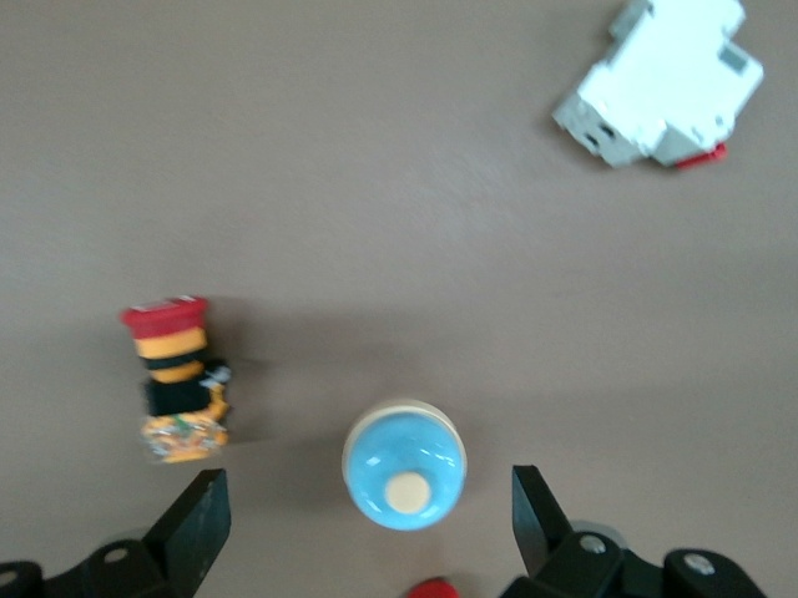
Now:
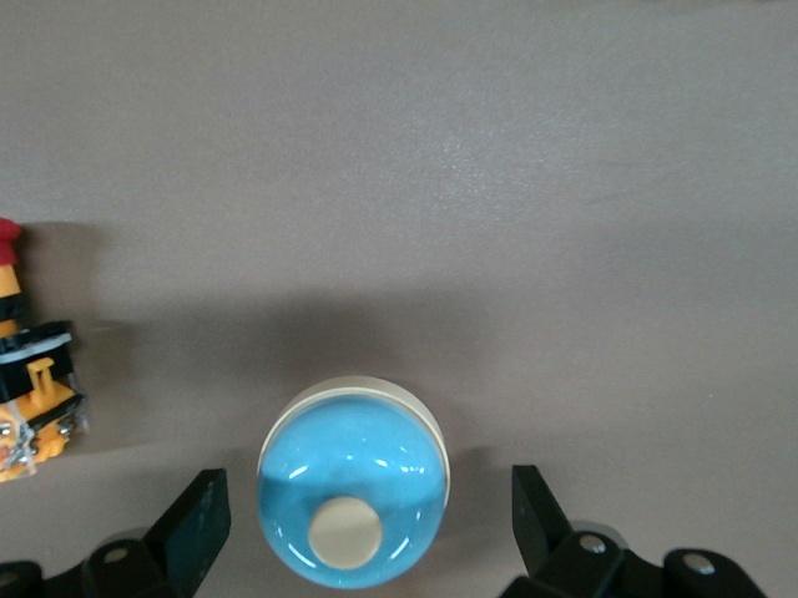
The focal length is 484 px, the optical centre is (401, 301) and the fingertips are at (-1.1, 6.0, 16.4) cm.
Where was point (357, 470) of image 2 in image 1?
[411, 456]
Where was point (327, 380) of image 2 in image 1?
[385, 401]
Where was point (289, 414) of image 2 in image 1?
[365, 421]
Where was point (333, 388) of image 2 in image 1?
[393, 406]
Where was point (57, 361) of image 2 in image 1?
[222, 386]
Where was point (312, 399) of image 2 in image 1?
[379, 413]
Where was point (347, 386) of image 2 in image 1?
[401, 405]
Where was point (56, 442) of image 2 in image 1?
[221, 436]
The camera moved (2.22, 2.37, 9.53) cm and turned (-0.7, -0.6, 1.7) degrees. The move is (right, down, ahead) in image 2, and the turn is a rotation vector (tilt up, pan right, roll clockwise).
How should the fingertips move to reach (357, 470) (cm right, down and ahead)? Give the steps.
In image 1: (411, 456)
Lens distortion: small
With the camera's turn undone = (411, 456) rotated by (0.7, 0.6, -1.7) degrees = (421, 449)
Parallax in x = 421 - 357 = 64 px
Pixels from centre = 421 - 401 = 20 px
Depth = (focal length · move right - pixels from centre · move ahead) / parallax = (484 · 2.22 - 20 · 9.53) / 64 = (1074.48 - 190.6) / 64 = 883.88 / 64 = 13.8 cm
Right of the camera = (x - centre x) · depth / focal length = (357 - 401) · 13.8 / 484 = -1.3 cm
Down from the camera = (y - centre y) · depth / focal length = (470 - 301) · 13.8 / 484 = 4.8 cm
From the fingertips = (right, down, depth) - fingertips = (-1.3, 4.8, 13.8) - (-1.1, 6.0, 16.4) = (-0.2, -1.2, -2.6) cm
Between the fingers? maybe
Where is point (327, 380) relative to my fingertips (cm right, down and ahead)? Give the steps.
In image 1: (385, 401)
Lens distortion: small
With the camera's turn undone = (385, 401) rotated by (0.7, 0.6, -1.7) degrees = (393, 395)
Parallax in x = 393 - 327 = 66 px
Pixels from centre = 393 - 401 = -8 px
Depth = (focal length · move right - pixels from centre · move ahead) / parallax = (484 · 2.22 - (-8) · 9.53) / 66 = (1074.48 - (-76.24)) / 66 = 1150.72 / 66 = 17.4 cm
Right of the camera = (x - centre x) · depth / focal length = (327 - 401) · 17.4 / 484 = -2.7 cm
Down from the camera = (y - centre y) · depth / focal length = (380 - 301) · 17.4 / 484 = 2.8 cm
From the fingertips = (right, down, depth) - fingertips = (-2.7, 2.8, 17.4) - (-1.1, 6.0, 16.4) = (-1.6, -3.2, 1.0) cm
Between the fingers? no
